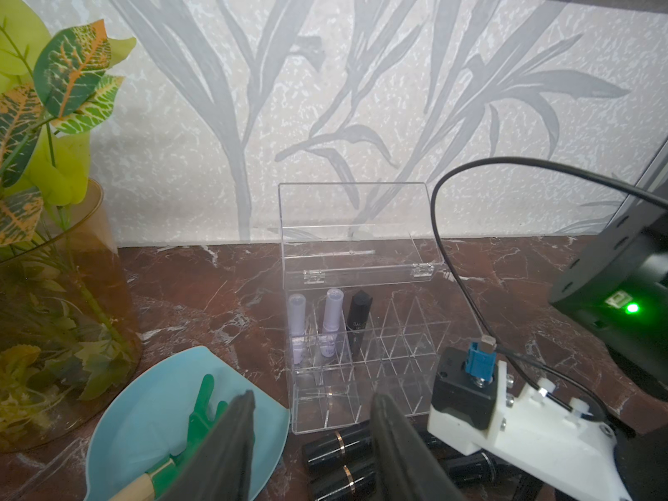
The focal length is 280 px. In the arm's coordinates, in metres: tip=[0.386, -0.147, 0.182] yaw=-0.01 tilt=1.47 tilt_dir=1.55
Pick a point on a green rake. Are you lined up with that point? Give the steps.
Green rake: at (201, 403)
Spot straight below the gripper: below the image
Gap right in the image ≈ -0.087 m
Gap up in the image ≈ 0.092 m
Image right, in the arm's axes = (cos(yaw), sin(yaw)) = (cos(-0.01), sin(-0.01)) = (1.000, -0.010)
Image up, in the arm's axes = (-sin(yaw), cos(yaw)) = (0.010, 1.000)
Move = gap right * image right + gap up * image up = -0.087 * (1.000, -0.010) + 0.092 * (0.010, 1.000) = (-0.086, 0.093) m
Target = tip + move = (0.386, -0.147) + (-0.086, 0.093) = (0.300, -0.054) m
Length of the move = sqrt((-0.086)^2 + 0.093^2) = 0.127 m
Lined up (within 0.02 m)? 0.127 >= 0.02, so no
